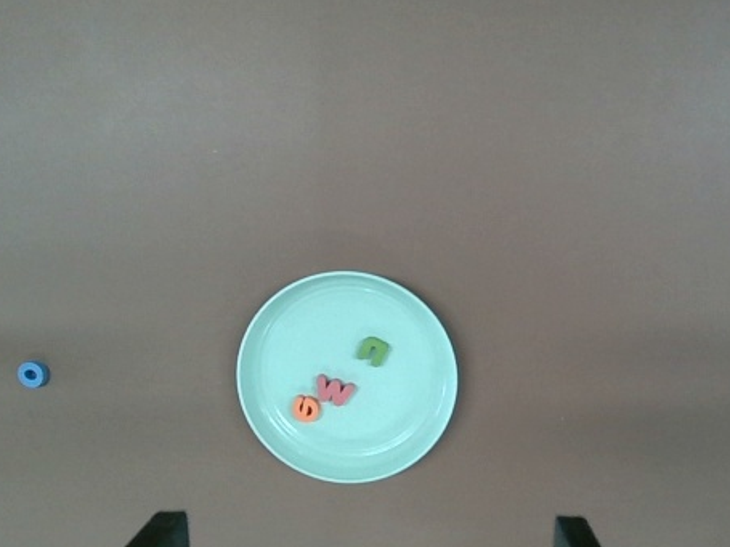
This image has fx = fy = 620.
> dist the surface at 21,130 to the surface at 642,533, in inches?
27.1
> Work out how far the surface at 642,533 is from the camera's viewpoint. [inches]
22.2
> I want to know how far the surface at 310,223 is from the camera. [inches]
22.4
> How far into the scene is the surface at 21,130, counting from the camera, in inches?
23.2
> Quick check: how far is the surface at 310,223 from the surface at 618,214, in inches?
10.8
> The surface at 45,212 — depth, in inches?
23.5
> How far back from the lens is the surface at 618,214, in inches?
21.0
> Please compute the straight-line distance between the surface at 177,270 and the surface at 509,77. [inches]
13.5
